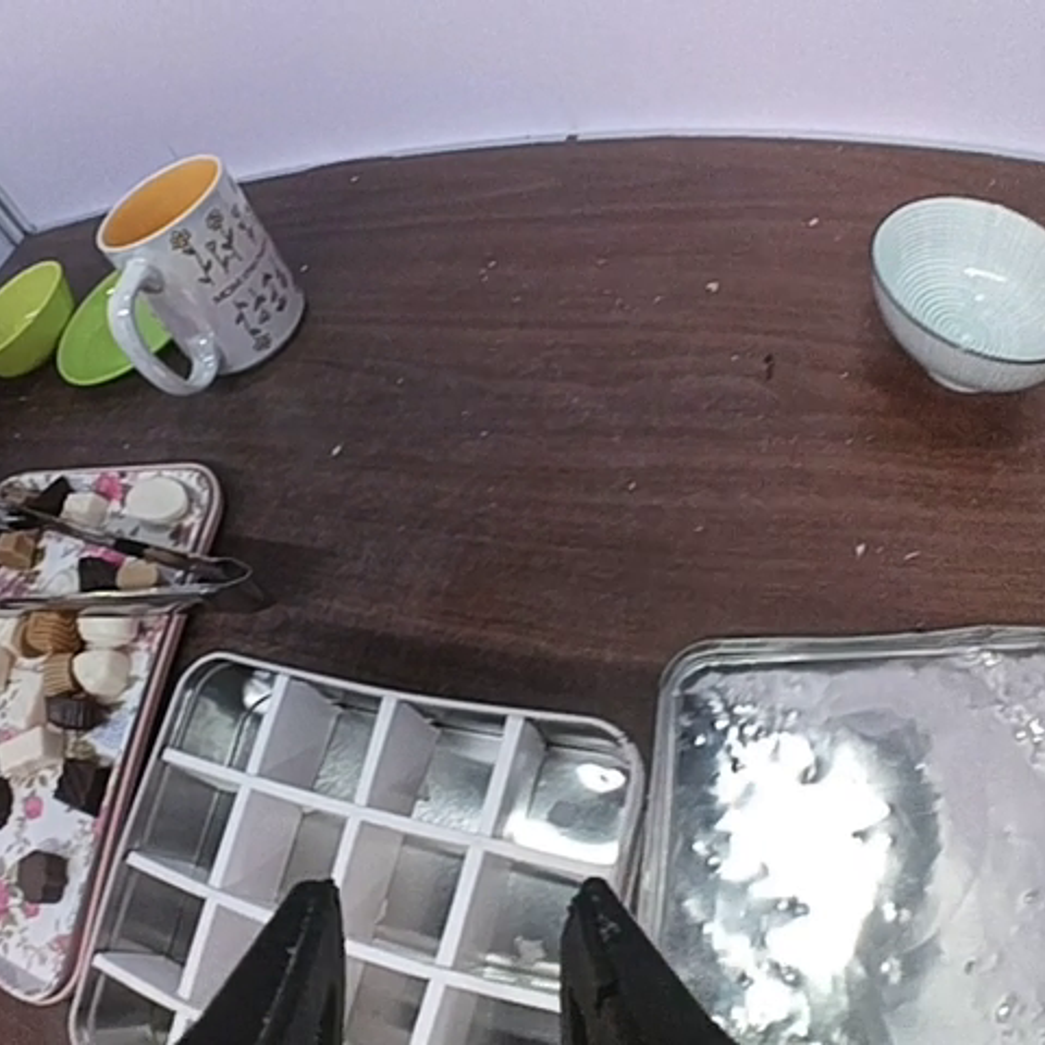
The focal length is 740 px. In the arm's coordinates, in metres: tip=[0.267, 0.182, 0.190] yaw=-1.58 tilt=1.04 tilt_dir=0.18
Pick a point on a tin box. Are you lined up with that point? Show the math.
Tin box: at (386, 771)
Where the gripper would land if lowered vertically: (603, 934)
Gap right in the picture ~ -0.068 m
Gap up in the picture ~ 0.060 m
Picture right, in the arm's axes = (cos(yaw), sin(yaw)) = (cos(-1.58), sin(-1.58)) = (-0.009, -1.000)
Picture up, in the arm's axes = (-sin(yaw), cos(yaw)) = (1.000, -0.009)
Move = gap right * picture right + gap up * picture up = -0.068 * (-0.009, -1.000) + 0.060 * (1.000, -0.009) = (0.061, 0.067) m
New position = tip + move = (0.267, 0.182) + (0.061, 0.067) = (0.328, 0.249) m
Distance to move = sqrt(0.061**2 + 0.067**2) = 0.091 m
Lined up (within 0.02 m)? 0.091 >= 0.02, so no
